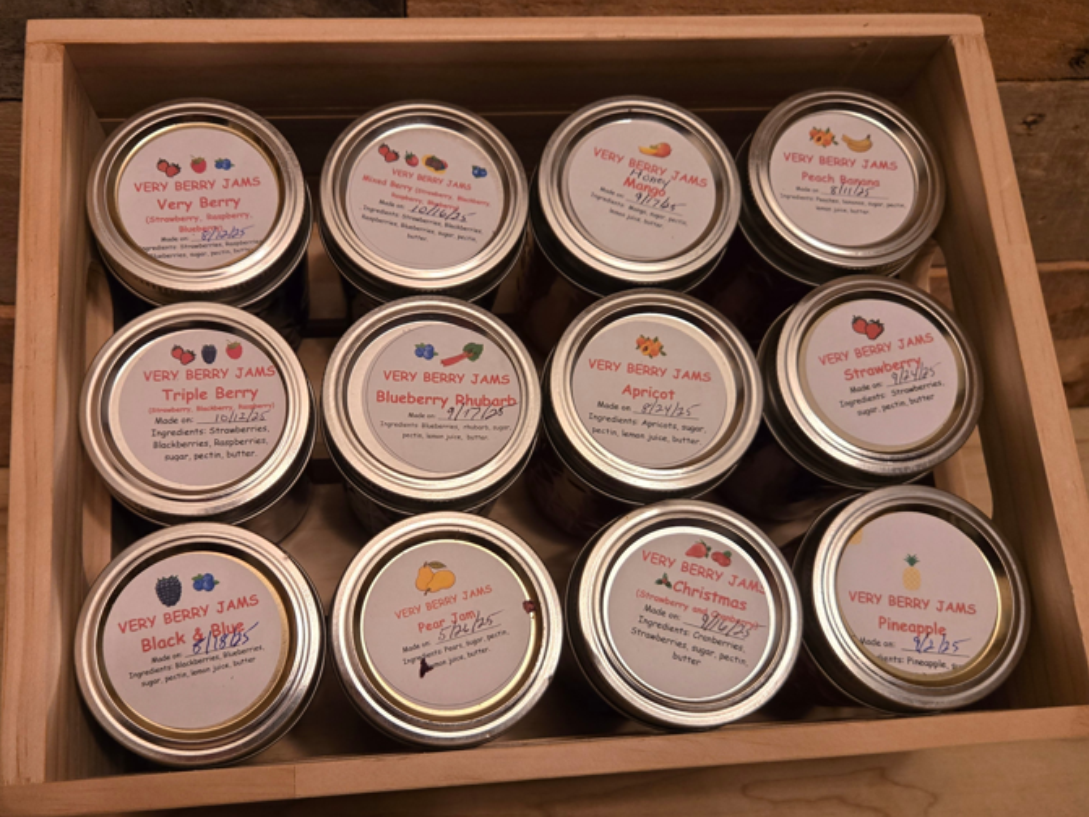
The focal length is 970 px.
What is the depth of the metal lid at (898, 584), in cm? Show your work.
Edge pixels: (801, 598), (1029, 598)
Physical span ≈ 7.4 cm
Apparent span = 1029 - 801 = 228 px
Distance from the camera = focal length × physical span / apparent span = 970 × 7.4 / 228 = 31.5 cm
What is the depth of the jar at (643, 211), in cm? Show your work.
Edge pixels: (692, 114), (540, 356)
Physical span ≈ 11.1 cm
Apparent span = √((692 - 540)² + (356 - 114)²) = 286 px
Distance from the camera = focal length × physical span / apparent span = 970 × 11.1 / 286 = 37.6 cm
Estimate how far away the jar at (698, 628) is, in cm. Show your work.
Edge pixels: (567, 619), (802, 619)
Physical span ≈ 8.4 cm
Apparent span = 802 - 567 = 235 px
Distance from the camera = focal length × physical span / apparent span = 970 × 8.4 / 235 = 34.7 cm
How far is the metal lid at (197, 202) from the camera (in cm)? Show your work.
Edge pixels: (85, 205), (309, 205)
Physical span ≈ 7.5 cm
Apparent span = 309 - 85 = 224 px
Distance from the camera = focal length × physical span / apparent span = 970 × 7.5 / 224 = 32.5 cm
